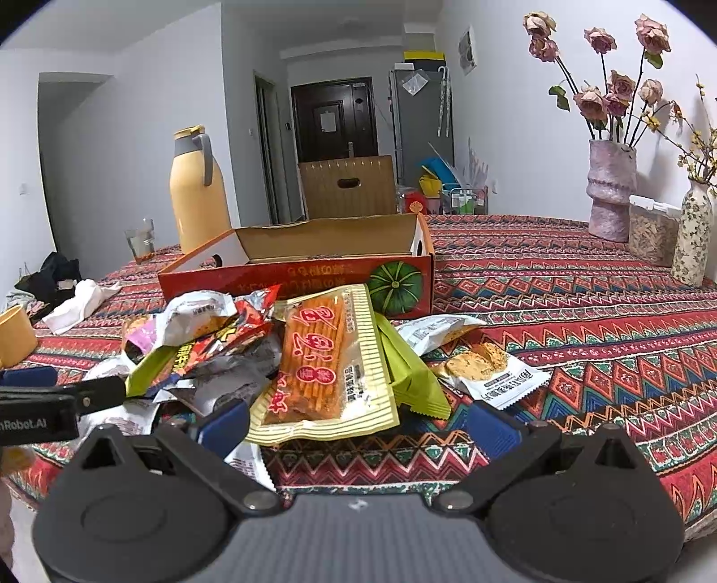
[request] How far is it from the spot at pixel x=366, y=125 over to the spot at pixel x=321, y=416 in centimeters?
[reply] 497.6
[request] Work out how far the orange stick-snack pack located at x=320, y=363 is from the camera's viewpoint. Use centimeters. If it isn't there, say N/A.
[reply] 22.3
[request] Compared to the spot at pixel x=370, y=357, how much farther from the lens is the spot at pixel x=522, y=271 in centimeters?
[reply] 22.6
